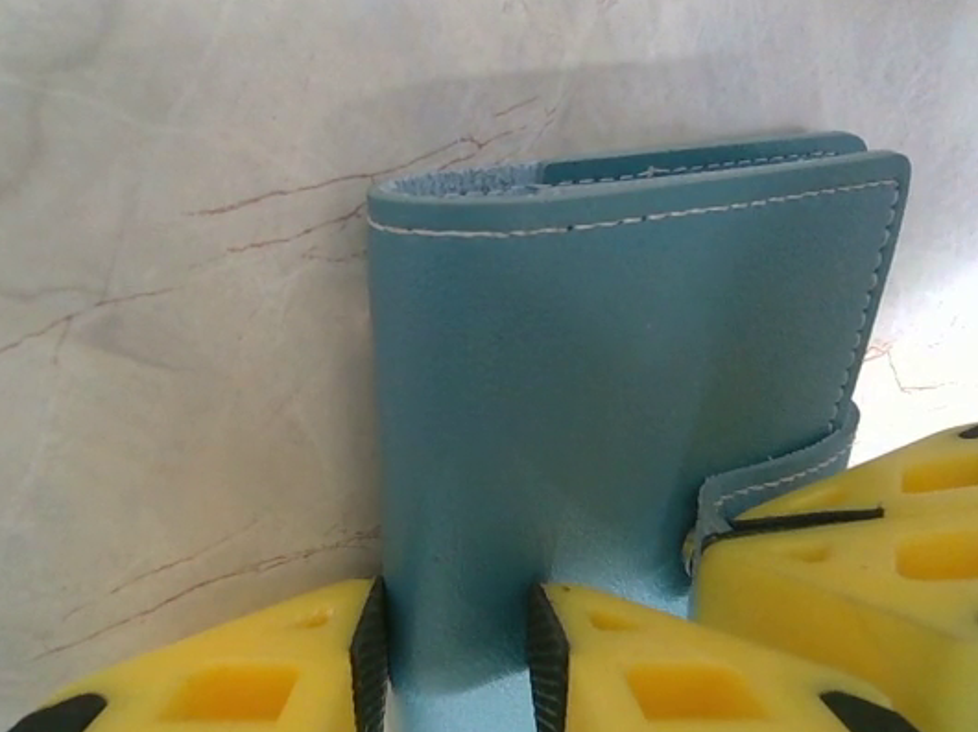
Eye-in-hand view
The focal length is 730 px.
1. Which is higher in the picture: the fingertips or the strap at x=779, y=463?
The strap at x=779, y=463.
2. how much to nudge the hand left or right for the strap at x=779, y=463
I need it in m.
0.044 meters to the right.
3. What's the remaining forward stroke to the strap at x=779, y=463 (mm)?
About 15 millimeters.
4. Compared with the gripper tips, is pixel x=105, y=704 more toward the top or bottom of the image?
Bottom.
